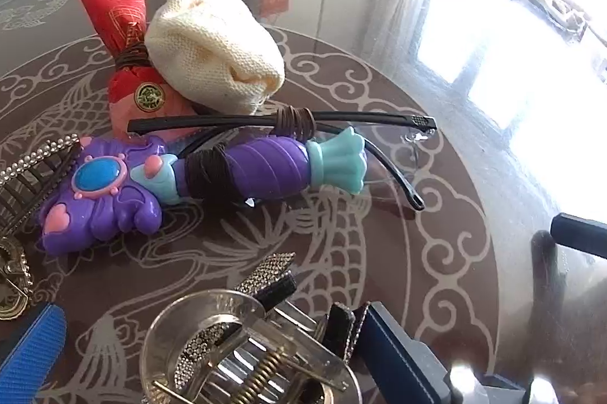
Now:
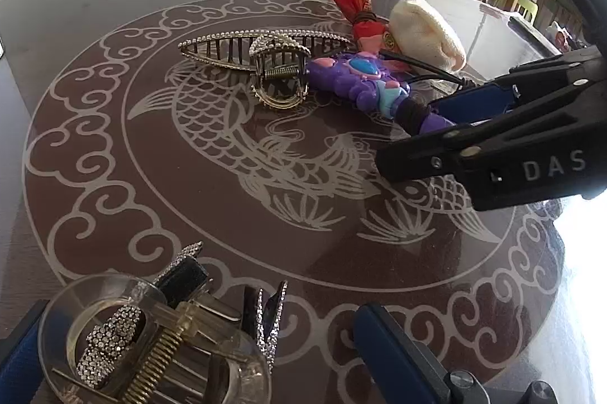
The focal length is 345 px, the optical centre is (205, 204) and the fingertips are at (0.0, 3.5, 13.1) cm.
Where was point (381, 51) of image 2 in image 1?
[132, 124]
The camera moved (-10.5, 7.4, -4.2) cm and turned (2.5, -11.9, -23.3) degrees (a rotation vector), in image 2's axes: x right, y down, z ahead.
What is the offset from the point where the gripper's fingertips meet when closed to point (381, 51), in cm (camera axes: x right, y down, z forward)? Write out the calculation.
Same point in image 1: (132, 124)
Lens distortion: too large to triangulate
Depth ≈ 20.0 cm
Right of the camera ≈ 12.3 cm
Down from the camera ≈ -10.7 cm
From the fingertips = (right, down, depth) - fingertips = (12.3, -10.7, 20.0) - (0.0, 3.5, 13.1) = (12.3, -14.2, 6.9) cm
Between the fingers? no
